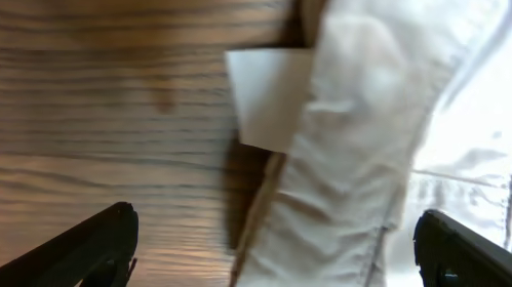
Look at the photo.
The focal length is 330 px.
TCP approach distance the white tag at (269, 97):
3.6 centimetres
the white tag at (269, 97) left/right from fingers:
Left 0.3 centimetres
